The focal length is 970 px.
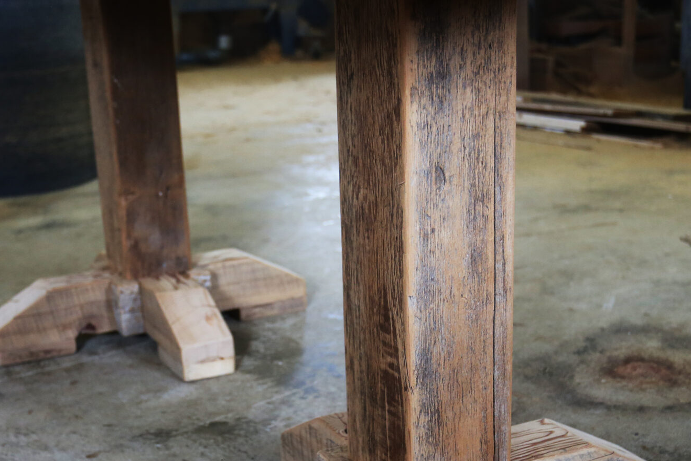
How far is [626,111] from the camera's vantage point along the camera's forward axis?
20.0 feet

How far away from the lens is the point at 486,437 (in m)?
1.62

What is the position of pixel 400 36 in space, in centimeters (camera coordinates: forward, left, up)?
(143, -8, 28)

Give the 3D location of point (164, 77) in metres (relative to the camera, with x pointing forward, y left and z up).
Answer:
(2.83, 0.52, 0.43)

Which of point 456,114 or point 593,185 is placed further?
point 593,185

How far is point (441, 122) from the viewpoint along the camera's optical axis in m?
1.48

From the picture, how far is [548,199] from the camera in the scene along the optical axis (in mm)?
4538

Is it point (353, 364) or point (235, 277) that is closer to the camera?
point (353, 364)

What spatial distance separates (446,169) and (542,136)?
4947 millimetres

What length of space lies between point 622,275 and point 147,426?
5.81ft

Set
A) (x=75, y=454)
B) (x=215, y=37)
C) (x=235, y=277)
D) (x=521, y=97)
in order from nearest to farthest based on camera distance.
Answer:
(x=75, y=454)
(x=235, y=277)
(x=521, y=97)
(x=215, y=37)

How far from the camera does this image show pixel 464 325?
156 cm

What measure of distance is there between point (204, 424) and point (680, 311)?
1.51 m

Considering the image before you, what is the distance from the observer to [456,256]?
60.2 inches

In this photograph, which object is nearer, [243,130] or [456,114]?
[456,114]

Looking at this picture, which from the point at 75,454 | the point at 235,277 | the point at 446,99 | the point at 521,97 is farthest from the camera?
the point at 521,97

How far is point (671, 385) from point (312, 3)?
10.3 meters

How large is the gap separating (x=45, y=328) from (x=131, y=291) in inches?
10.6

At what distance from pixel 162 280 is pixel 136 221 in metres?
0.19

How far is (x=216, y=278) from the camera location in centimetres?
299

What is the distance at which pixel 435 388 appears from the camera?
155 centimetres

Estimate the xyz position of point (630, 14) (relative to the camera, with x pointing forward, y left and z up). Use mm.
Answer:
(7530, -2150, 1616)

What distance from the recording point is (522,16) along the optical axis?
310 inches
